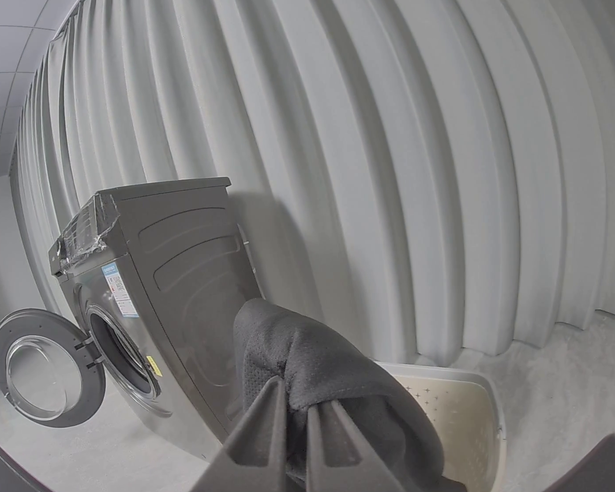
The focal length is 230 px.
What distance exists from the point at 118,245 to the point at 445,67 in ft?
3.047

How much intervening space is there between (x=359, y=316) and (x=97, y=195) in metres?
0.888

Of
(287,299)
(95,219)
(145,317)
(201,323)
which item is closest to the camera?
(95,219)

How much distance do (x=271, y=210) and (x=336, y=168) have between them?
0.279 meters

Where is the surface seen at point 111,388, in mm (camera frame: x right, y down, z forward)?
(-1190, 867, 952)

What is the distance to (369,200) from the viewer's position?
2.202ft

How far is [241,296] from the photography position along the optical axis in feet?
2.072

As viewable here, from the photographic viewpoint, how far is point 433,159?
1.914 ft

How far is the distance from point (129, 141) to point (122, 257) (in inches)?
37.40

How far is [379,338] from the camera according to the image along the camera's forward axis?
83.1 cm

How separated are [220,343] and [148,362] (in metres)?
0.176

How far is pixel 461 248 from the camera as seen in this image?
67.3 centimetres

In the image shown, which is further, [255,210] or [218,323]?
[255,210]

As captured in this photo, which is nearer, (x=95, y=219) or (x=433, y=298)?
(x=95, y=219)

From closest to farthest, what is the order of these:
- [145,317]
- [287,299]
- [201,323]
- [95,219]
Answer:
[95,219] → [145,317] → [201,323] → [287,299]

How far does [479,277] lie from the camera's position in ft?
2.186

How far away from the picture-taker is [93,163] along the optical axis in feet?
3.166

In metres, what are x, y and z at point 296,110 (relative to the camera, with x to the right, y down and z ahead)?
(-0.030, -0.445, 0.692)

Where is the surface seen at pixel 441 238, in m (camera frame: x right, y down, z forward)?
(0.396, -0.024, 0.629)

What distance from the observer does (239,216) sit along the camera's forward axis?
784 mm

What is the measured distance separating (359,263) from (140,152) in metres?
1.062

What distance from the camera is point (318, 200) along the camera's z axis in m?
0.752
